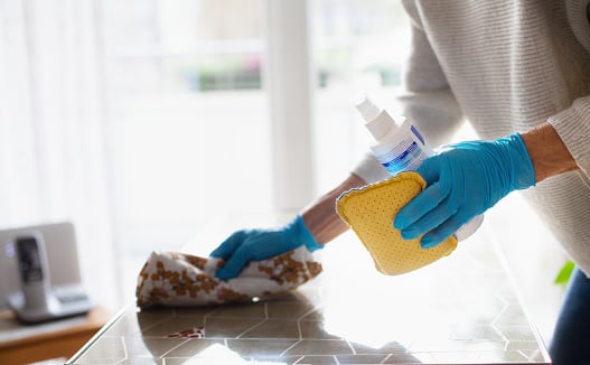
how far away is the yellow sponge located at (x=380, y=224) from the camera in this shot
A rough figure will do. 1.4 m
Depth reading at the blue rubber glove located at (x=464, y=186)? A rough figure will do. 1.4 m
Depth estimate for the floral patterned cloth located at (x=207, y=289), please. A rough figure will do. 1.6 m
Compute the depth of point (x=240, y=277) in camera coordinates. A rough figure will do. 1.6 m
